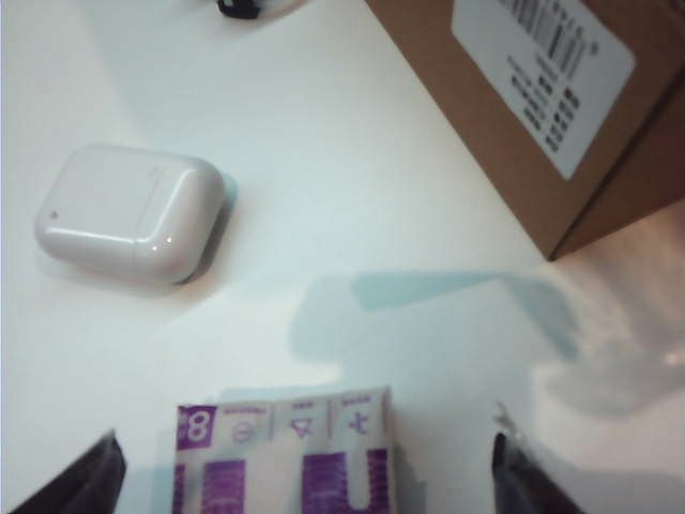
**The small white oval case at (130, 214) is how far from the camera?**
Approximately 14.6 centimeters.

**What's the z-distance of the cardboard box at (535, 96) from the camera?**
Approximately 11.7 centimeters.

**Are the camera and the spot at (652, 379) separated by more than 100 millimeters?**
Yes.

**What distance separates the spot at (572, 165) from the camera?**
Approximately 11.5 centimeters.

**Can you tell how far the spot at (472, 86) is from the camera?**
Approximately 14.6 centimeters.

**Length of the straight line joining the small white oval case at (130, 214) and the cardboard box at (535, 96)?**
Approximately 11.7 centimeters.

